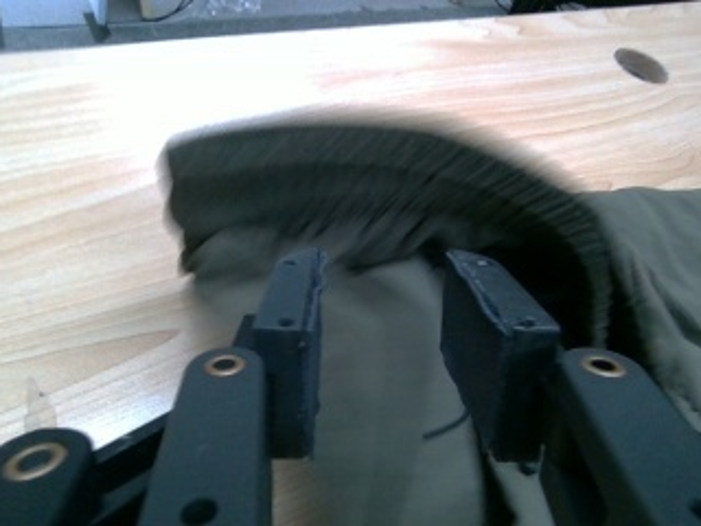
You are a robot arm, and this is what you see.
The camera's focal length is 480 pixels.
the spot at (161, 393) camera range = 6.9 inches
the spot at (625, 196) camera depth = 10.7 inches
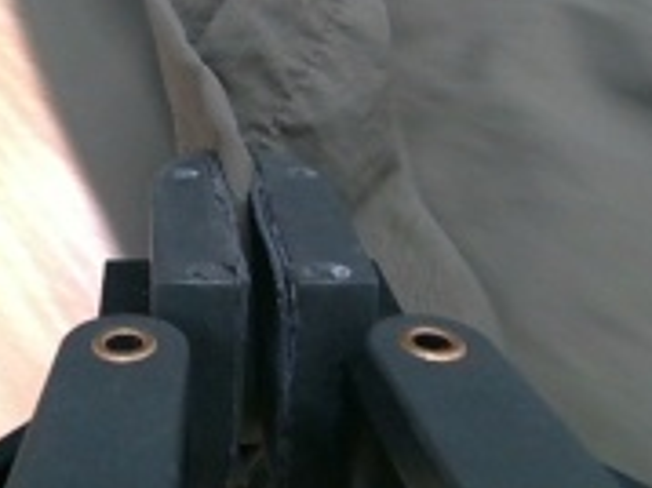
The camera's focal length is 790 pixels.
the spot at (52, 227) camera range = 7.0 inches
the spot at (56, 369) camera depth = 2.6 inches
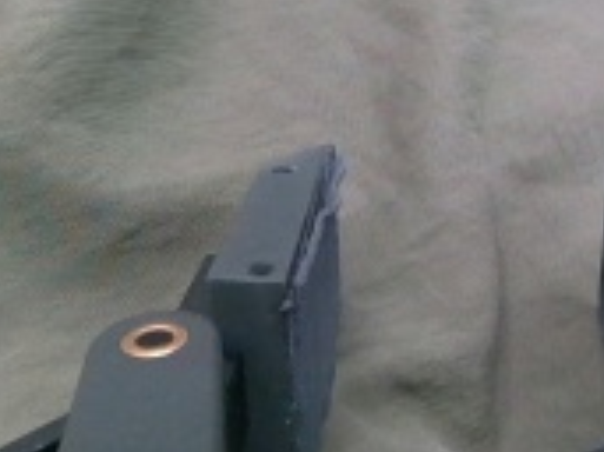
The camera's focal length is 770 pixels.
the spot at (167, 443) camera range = 2.4 inches
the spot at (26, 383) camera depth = 3.8 inches
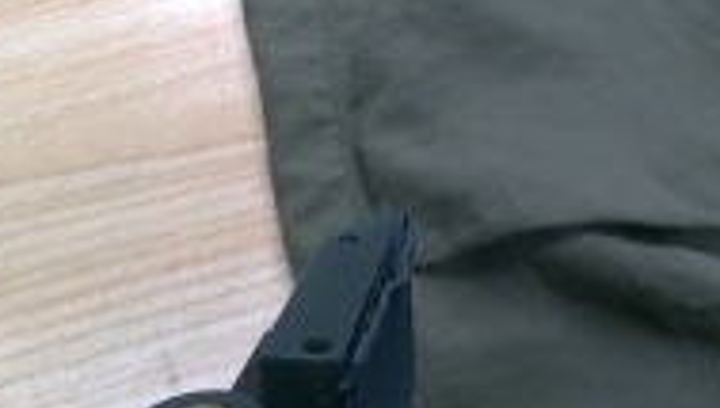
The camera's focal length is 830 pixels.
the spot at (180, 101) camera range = 6.2 inches
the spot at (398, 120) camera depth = 5.9 inches
